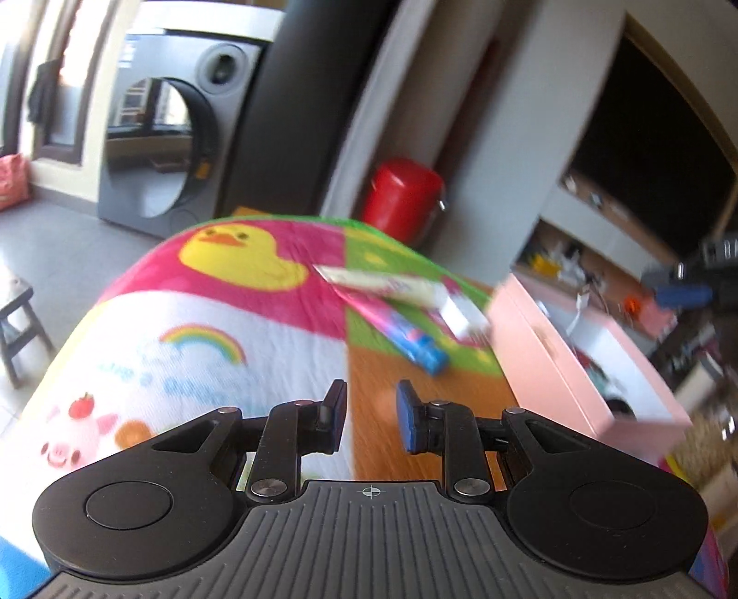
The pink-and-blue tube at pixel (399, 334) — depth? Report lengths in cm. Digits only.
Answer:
26.5
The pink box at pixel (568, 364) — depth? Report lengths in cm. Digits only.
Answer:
22.8
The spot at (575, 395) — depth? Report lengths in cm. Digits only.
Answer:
21.2
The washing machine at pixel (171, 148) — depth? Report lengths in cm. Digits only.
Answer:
94.5
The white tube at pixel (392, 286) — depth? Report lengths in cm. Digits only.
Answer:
31.0
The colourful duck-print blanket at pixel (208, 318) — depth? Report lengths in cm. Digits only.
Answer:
21.3
